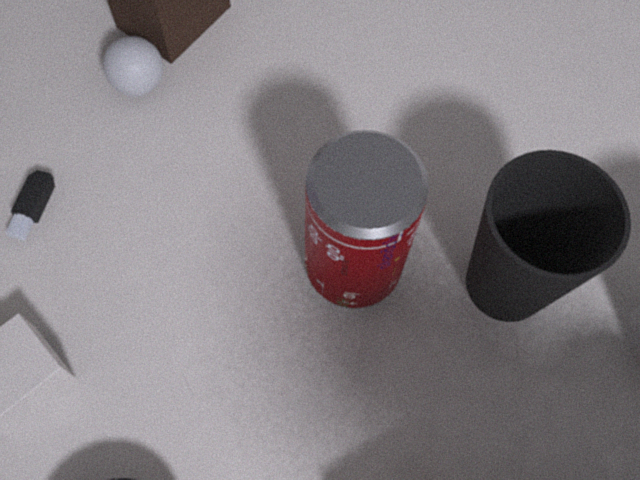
Planning a pinch grasp: is the can near (361,216) narrower than the 9 centimeters finger gap?
Yes

What's the distance from my viewpoint to the plug? Tell me briefly.
The camera sees the plug at a depth of 49.5 centimeters.

The cup near (546,232): how wide? Tell me briefly.
The width of the cup near (546,232) is 10.6 centimeters.

